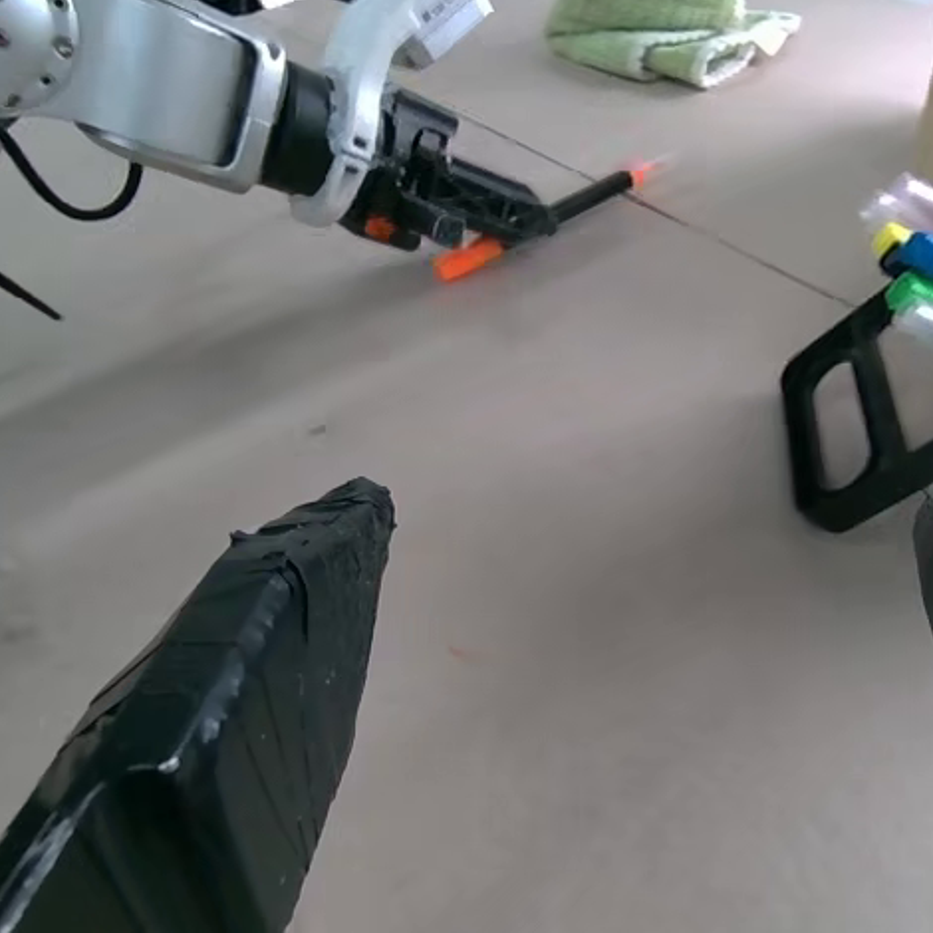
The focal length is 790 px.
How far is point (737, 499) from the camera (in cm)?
26.9
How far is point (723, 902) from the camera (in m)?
0.183
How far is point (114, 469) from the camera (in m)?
0.304
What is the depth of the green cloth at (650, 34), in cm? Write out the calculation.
Real span ≈ 16.9 cm
Endpoints: (546, 34), (791, 34)
Span in the image = 791 - 546 = 245 px
Distance from the camera = focal length * real span / span in the image = 790 * 16.9 / 245 = 54.5 cm
